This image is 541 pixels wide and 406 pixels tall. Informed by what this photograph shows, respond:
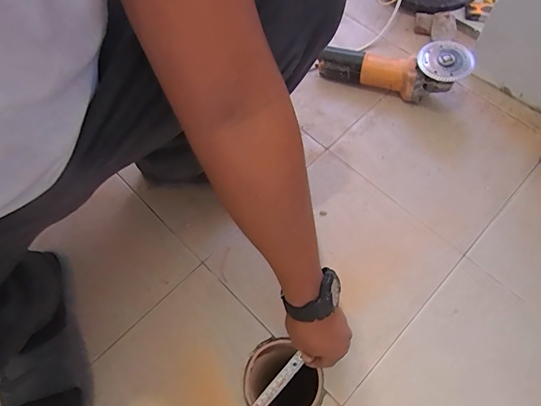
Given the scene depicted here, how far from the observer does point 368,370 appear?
0.516 metres

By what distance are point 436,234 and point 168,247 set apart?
1.446 feet

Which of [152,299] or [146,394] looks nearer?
[146,394]

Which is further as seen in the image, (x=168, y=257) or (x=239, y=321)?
(x=168, y=257)

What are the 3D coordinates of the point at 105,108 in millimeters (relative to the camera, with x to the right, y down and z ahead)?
(-140, -81, 335)

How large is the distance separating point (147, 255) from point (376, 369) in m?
0.398

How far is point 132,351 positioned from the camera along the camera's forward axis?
1.875 ft

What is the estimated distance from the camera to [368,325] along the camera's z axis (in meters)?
0.538

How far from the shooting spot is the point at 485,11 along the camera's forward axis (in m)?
0.723

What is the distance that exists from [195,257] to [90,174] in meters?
0.264

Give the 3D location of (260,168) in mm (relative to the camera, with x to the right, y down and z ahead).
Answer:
(-8, -29, 320)

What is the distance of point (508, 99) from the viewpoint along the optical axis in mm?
683

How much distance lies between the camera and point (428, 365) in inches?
20.14

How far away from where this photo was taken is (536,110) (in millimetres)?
670

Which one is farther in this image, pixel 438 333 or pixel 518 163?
pixel 518 163

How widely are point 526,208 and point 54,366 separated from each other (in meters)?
0.748

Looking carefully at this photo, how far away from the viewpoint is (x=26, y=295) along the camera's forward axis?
484mm

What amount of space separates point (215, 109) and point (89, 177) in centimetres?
19.1

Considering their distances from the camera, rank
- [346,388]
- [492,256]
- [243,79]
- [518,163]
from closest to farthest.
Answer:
[243,79] → [346,388] → [492,256] → [518,163]

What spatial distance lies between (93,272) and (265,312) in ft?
0.945

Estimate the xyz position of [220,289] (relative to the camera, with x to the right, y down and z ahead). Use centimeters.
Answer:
(-7.8, 13.5, 59.7)

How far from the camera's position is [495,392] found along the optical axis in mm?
485

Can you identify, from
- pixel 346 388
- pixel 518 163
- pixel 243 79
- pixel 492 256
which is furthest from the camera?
pixel 518 163
